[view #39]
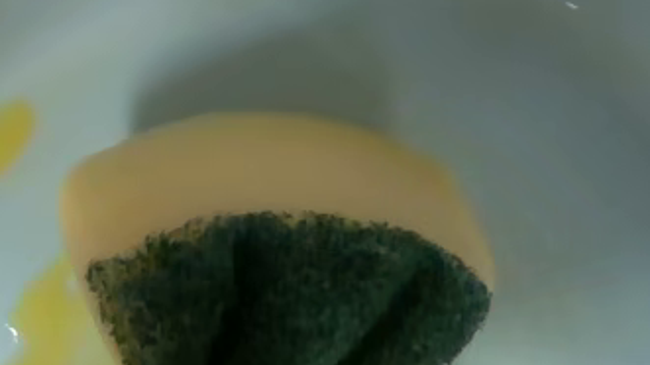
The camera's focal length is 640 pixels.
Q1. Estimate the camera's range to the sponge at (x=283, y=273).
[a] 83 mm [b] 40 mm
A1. a

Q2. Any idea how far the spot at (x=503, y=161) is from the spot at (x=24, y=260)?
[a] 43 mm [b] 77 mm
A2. b

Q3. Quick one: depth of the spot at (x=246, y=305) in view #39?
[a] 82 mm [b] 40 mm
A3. a

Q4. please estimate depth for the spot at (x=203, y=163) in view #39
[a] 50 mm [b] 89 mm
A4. b

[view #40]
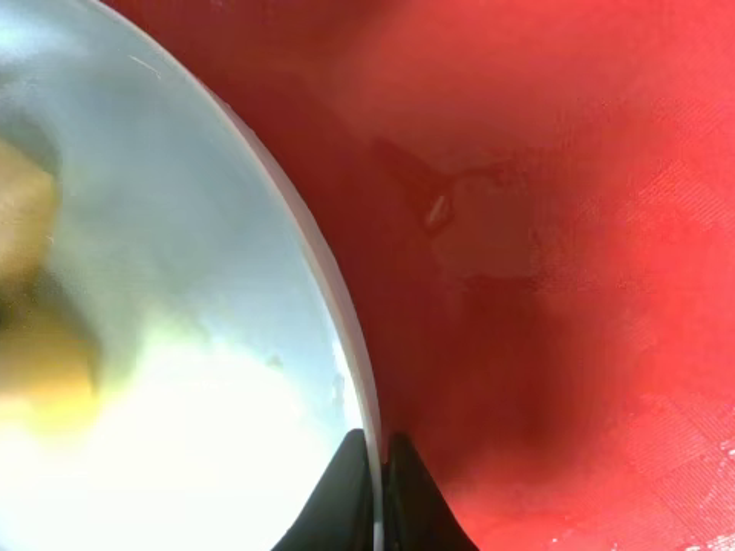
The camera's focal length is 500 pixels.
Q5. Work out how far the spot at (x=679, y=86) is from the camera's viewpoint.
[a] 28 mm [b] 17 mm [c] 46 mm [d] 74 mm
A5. d

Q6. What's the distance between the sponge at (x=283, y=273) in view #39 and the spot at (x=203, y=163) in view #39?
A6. 19 mm

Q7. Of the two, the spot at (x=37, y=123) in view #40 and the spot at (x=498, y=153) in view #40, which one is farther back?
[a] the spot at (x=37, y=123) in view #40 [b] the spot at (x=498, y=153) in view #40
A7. a

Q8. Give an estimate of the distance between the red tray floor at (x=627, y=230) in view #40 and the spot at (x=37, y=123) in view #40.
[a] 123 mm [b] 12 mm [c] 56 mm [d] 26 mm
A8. a

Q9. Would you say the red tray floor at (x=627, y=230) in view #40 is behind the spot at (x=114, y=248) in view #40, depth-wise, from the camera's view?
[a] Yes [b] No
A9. b

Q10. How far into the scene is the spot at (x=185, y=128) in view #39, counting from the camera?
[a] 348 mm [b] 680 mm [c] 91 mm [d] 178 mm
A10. c

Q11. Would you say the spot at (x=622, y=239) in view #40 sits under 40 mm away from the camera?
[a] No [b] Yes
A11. a

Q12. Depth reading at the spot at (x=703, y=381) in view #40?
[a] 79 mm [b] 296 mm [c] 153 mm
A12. a

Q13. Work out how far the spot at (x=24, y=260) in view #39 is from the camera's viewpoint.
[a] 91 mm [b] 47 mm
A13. a

